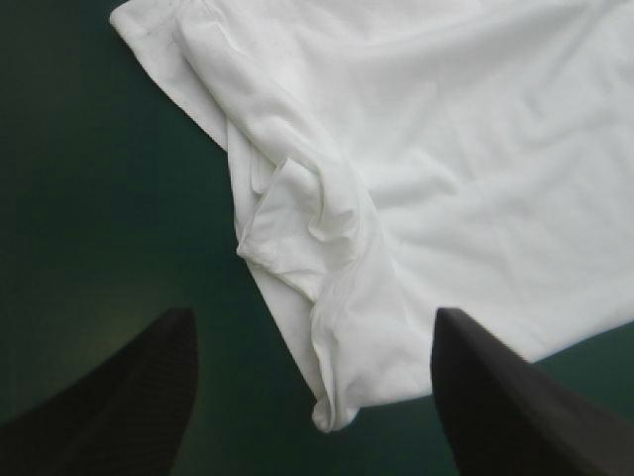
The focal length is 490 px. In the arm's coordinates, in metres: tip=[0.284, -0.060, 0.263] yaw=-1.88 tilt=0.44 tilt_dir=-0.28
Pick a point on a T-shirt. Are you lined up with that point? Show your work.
T-shirt: at (430, 153)
Going straight down, the gripper lands at: (319, 287)
Gap right in the image ≈ 0.072 m
Gap up in the image ≈ 0.081 m
Image right, in the arm's axes = (cos(yaw), sin(yaw)) = (cos(-1.88), sin(-1.88)) = (-0.304, -0.953)
Image up, in the arm's axes = (-sin(yaw), cos(yaw)) = (0.953, -0.304)
Move = gap right · image right + gap up · image up = 0.072 · (-0.304, -0.953) + 0.081 · (0.953, -0.304) = (0.055, -0.093) m
Goal = tip + move = (0.284, -0.060) + (0.055, -0.093) = (0.339, -0.153) m
Length of the move = √(0.055² + (-0.093)²) = 0.108 m
Lined up (within 0.02 m)? 0.108 ≥ 0.02, so no
